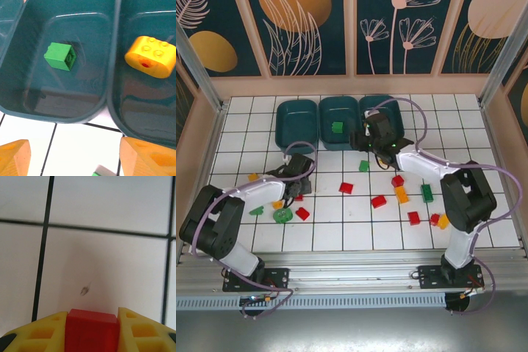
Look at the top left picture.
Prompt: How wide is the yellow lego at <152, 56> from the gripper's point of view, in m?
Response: About 0.061 m

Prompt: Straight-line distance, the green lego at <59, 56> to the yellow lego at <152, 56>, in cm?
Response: About 13.2 cm

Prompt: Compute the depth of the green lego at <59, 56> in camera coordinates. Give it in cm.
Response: About 24.6 cm

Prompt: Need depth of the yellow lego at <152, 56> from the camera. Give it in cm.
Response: About 19.8 cm

